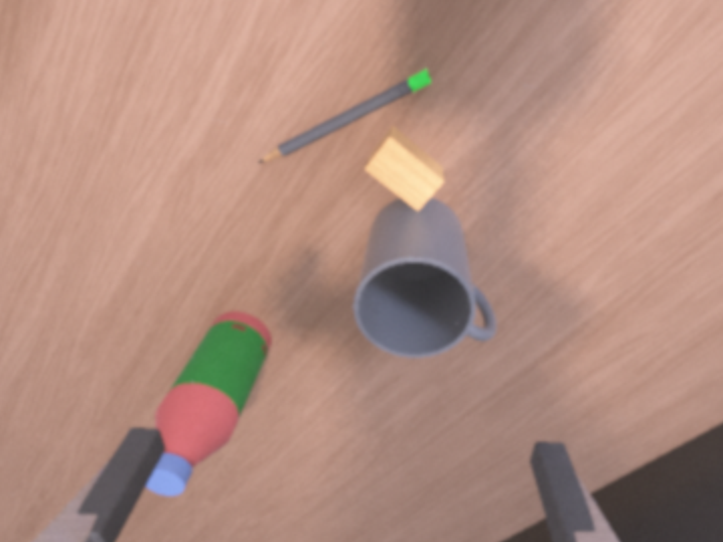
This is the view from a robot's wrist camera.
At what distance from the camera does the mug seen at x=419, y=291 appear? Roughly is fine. Approximately 15 in.
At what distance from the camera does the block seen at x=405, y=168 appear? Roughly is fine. Approximately 13 in.
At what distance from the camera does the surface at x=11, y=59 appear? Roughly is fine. Approximately 14 in.
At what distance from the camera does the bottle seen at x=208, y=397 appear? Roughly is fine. Approximately 14 in.
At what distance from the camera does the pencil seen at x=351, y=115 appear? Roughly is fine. Approximately 13 in.
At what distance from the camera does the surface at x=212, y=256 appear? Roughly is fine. Approximately 17 in.
